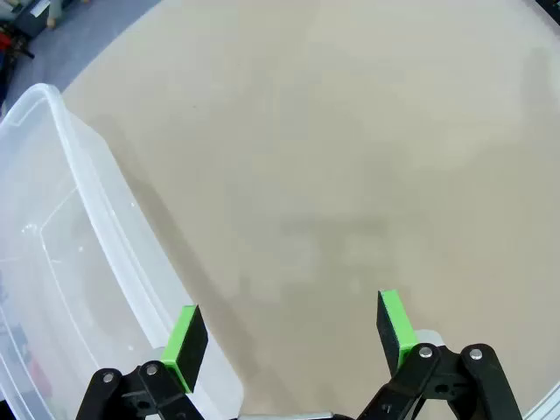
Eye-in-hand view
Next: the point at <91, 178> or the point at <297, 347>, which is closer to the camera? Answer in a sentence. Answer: Comparing the point at <91, 178> with the point at <297, 347>, the nearer to the camera is the point at <91, 178>.
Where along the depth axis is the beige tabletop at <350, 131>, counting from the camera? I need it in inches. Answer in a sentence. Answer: The camera sees the beige tabletop at <350, 131> at a depth of 10.0 in.
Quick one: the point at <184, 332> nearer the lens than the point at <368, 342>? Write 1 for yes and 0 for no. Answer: 1
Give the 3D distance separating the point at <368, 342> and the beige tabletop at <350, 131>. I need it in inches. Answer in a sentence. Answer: The vector from the point at <368, 342> to the beige tabletop at <350, 131> has a length of 6.8 in.
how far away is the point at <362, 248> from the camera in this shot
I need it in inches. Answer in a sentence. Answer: From the look of it, the point at <362, 248> is 9.5 in from the camera.
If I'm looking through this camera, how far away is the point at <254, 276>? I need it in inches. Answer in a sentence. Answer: Relative to the camera, the point at <254, 276> sits at a depth of 10.0 in.
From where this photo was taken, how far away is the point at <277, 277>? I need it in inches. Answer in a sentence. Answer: Relative to the camera, the point at <277, 277> sits at a depth of 9.8 in.
